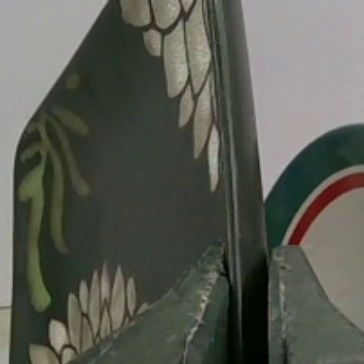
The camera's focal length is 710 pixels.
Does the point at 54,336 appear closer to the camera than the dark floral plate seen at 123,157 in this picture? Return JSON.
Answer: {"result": false}
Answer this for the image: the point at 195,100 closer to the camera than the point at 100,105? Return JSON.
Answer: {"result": true}
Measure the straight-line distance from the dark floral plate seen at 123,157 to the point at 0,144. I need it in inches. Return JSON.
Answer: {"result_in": 9.7}
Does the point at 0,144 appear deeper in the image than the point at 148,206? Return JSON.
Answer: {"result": true}
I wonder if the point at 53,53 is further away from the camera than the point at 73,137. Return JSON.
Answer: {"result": true}
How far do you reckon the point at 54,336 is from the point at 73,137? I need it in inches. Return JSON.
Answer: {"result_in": 2.7}
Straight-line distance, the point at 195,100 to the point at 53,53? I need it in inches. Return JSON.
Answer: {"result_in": 10.8}
